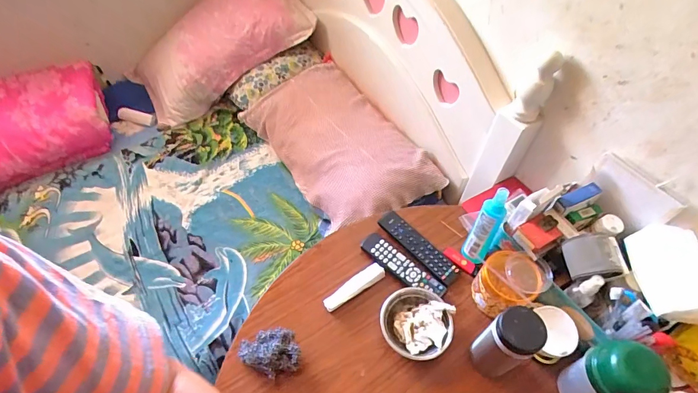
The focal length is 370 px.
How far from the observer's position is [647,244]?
600 millimetres

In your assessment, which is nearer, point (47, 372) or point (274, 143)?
point (47, 372)

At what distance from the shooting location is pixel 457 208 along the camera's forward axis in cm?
81.6

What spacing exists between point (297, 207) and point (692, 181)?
0.875 m

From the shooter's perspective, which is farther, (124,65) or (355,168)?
(124,65)

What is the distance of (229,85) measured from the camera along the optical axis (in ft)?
4.065

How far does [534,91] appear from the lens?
27.22 inches

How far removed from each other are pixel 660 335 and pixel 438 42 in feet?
2.159

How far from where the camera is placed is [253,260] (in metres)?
1.049

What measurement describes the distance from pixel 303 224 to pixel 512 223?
599 millimetres

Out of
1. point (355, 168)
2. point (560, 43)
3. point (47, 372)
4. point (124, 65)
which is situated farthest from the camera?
point (124, 65)

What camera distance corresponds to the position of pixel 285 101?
3.756 ft

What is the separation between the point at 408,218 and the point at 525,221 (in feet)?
0.784

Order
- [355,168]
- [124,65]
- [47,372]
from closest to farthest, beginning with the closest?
[47,372], [355,168], [124,65]

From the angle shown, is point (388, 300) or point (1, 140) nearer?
point (388, 300)

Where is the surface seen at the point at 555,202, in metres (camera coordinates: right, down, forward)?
(0.378, 0.010, 0.680)

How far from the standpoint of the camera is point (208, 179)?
1.171 metres

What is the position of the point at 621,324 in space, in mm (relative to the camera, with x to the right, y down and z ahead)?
(417, 196, 569)

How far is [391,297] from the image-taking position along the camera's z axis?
0.675 meters

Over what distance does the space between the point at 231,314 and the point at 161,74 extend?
83.4 centimetres

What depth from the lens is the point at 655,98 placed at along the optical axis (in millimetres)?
577

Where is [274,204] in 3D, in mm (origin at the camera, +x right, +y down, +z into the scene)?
(-230, 25, 1148)

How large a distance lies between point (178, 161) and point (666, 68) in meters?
1.206
